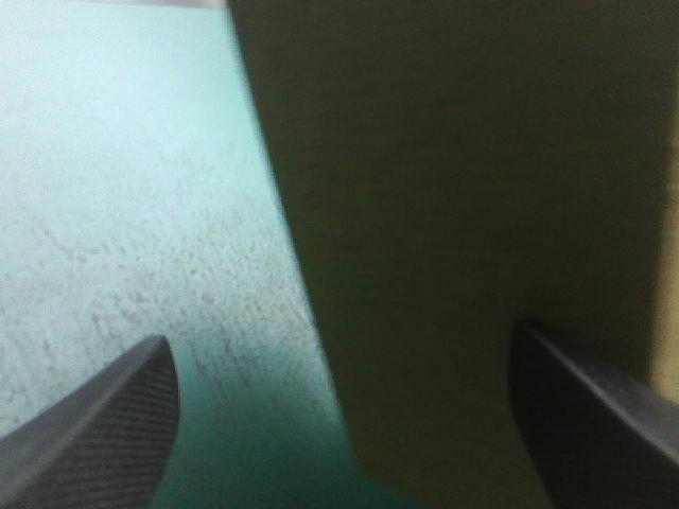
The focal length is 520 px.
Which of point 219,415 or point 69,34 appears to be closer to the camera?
point 219,415

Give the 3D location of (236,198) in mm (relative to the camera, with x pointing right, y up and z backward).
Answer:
(-92, 27, -485)

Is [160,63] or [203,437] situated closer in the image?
[203,437]

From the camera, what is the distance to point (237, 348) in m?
0.385

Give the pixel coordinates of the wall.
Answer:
[467,212]

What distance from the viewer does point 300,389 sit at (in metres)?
0.391

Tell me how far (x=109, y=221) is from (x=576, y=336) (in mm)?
358

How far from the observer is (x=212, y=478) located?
1.044 feet

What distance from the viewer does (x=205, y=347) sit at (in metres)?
0.372

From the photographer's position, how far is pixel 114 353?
33.5 cm

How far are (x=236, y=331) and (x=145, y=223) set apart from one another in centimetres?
11.2

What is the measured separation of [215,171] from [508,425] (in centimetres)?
40.3

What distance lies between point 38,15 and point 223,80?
0.601 feet

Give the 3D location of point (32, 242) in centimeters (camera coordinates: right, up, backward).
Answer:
(-20.1, -0.9, -35.3)

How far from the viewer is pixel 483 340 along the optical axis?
132mm

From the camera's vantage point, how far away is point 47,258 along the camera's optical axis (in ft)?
1.152

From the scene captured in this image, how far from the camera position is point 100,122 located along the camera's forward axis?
17.83 inches

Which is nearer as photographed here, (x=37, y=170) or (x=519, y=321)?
(x=519, y=321)
